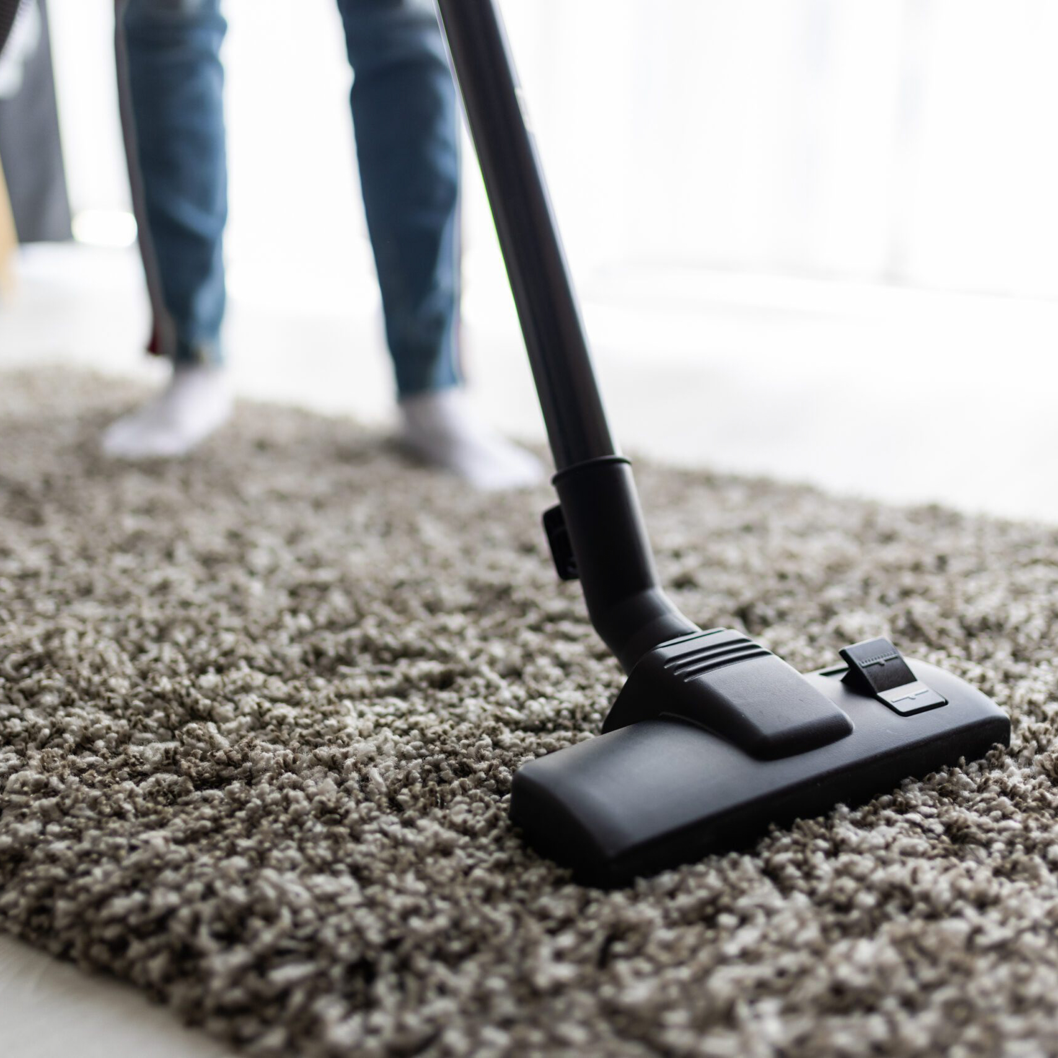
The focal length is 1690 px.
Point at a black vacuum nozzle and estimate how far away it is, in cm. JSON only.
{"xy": [722, 772], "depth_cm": 80.3}
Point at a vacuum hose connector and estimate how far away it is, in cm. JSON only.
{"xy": [616, 558], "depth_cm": 91.9}
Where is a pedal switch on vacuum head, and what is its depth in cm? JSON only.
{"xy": [888, 677], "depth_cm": 88.1}
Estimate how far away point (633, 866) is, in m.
0.779
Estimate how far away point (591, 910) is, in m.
0.770
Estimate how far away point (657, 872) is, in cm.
79.0
